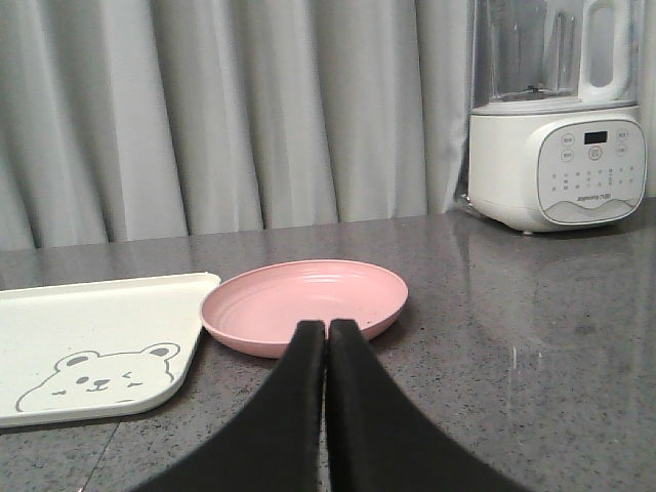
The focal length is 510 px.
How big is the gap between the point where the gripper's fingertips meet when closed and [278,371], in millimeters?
31

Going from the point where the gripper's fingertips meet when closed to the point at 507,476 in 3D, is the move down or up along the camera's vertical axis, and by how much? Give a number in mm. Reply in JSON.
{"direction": "down", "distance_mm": 106}

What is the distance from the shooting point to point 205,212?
86.3 centimetres

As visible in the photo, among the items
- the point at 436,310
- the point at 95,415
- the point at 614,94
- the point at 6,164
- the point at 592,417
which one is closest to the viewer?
the point at 592,417

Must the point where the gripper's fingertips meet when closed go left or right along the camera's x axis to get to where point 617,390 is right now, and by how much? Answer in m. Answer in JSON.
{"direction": "right", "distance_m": 0.198}

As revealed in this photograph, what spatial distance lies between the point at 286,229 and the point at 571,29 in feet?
1.66

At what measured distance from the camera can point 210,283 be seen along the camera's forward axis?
589mm

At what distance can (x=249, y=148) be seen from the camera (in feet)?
2.71

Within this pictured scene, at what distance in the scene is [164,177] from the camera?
0.82 m

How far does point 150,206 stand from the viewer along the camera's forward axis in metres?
0.84

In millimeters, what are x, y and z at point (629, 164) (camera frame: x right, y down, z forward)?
(387, -85, 658)

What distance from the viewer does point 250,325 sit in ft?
1.57

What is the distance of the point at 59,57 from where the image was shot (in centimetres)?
77.1

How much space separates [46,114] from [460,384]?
74.5cm

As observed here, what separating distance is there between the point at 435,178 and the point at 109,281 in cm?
53.4

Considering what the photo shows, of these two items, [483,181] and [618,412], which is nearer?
[618,412]

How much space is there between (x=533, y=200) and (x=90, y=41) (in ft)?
2.26

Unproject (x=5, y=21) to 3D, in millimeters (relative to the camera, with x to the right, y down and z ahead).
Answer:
(-490, -319, 774)

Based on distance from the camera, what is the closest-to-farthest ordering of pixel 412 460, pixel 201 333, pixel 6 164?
pixel 412 460
pixel 201 333
pixel 6 164

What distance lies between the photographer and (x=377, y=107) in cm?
83.4

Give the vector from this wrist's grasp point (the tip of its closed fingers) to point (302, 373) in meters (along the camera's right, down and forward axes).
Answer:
(-0.005, -0.005, -0.030)

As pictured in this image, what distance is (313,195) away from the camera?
854 mm

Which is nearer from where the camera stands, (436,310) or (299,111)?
(436,310)

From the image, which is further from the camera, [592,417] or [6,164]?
[6,164]

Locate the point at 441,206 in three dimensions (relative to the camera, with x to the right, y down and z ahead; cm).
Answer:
(19.4, -4.1, 87.3)

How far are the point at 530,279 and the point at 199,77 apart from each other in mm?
575

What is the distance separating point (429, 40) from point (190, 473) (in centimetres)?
84.3
